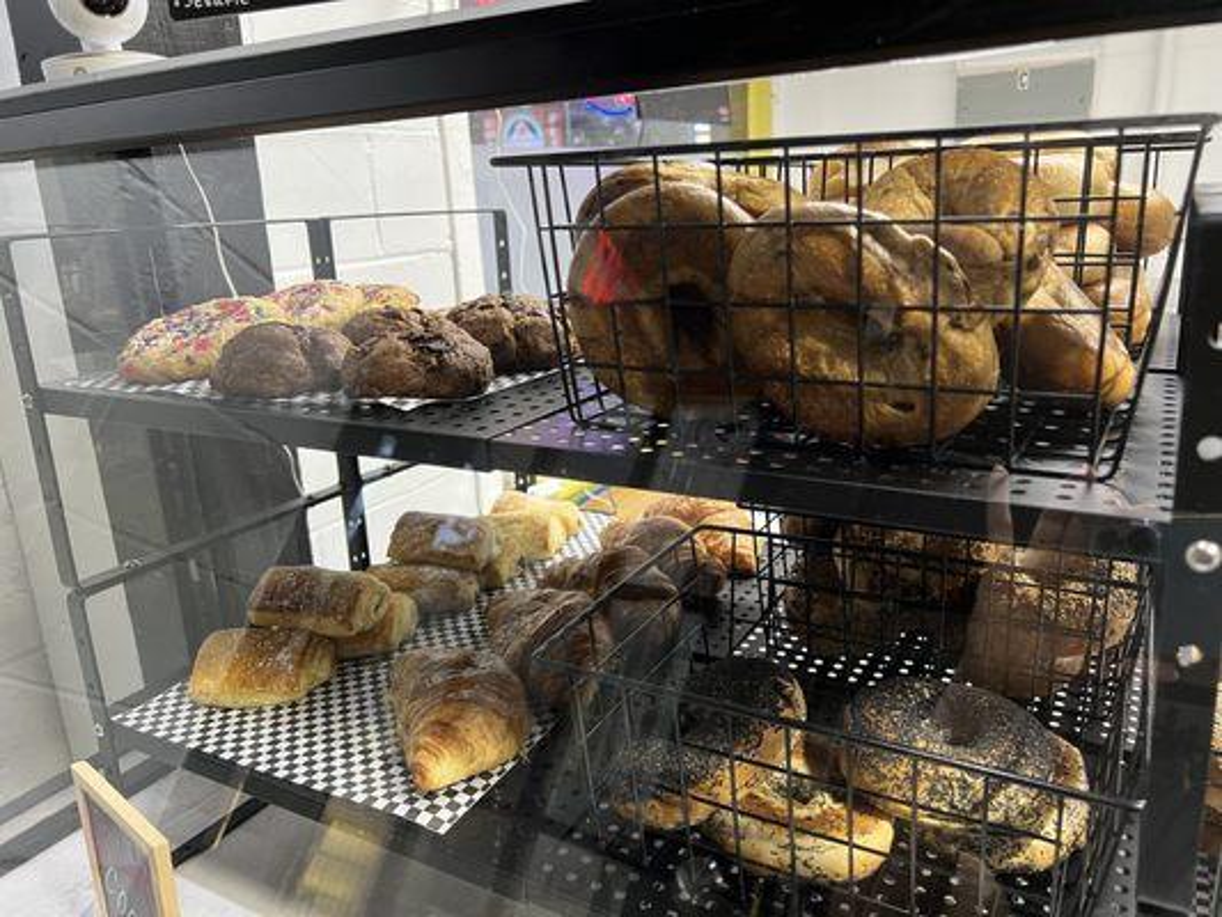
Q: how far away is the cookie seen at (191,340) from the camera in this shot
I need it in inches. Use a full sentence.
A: The z-distance from the camera to the cookie seen at (191,340) is 33.0 in.
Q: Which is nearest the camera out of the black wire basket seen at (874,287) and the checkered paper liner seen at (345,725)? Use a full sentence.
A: Between the black wire basket seen at (874,287) and the checkered paper liner seen at (345,725), the one that comes first in depth is the black wire basket.
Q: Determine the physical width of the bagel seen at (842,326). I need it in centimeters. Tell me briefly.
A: In reality, the bagel seen at (842,326) is 11.7 cm wide.
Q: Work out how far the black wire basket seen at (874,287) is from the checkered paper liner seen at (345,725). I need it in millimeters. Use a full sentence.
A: Measured point to point, the black wire basket seen at (874,287) and the checkered paper liner seen at (345,725) are 430 mm apart.
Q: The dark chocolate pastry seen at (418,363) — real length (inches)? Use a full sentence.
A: Based on the photo, the length of the dark chocolate pastry seen at (418,363) is estimated at 3.1 in.
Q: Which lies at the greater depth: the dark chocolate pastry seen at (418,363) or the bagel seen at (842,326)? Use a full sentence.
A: Between the dark chocolate pastry seen at (418,363) and the bagel seen at (842,326), the object deeper in the scene is the dark chocolate pastry.
